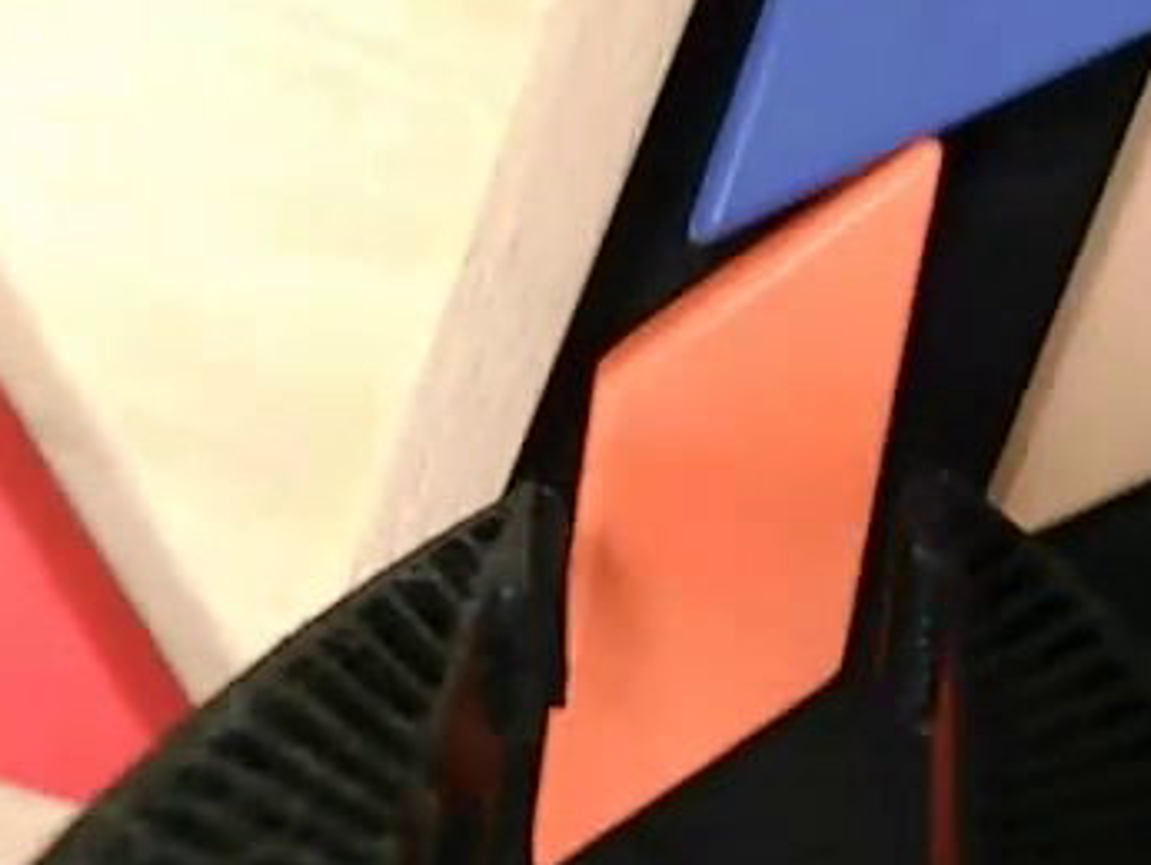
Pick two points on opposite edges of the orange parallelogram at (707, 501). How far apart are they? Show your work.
True size ≈ 2.6 cm
Edge pixels: (579, 476), (866, 532)
Size in the image = √((866 − 579)² + (532 − 476)²) = 292 px
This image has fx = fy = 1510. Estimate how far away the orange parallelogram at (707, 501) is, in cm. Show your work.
Depth = focal length × true size ÷ size in the image = 1510 × 2.6 ÷ 292 = 13.4 cm
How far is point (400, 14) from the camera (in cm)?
12.6
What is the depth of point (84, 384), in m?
0.134
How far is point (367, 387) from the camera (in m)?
0.134
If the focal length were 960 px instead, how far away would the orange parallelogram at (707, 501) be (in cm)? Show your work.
Depth = focal length × true size ÷ size in the image = 960 × 2.6 ÷ 292 = 8.5 cm
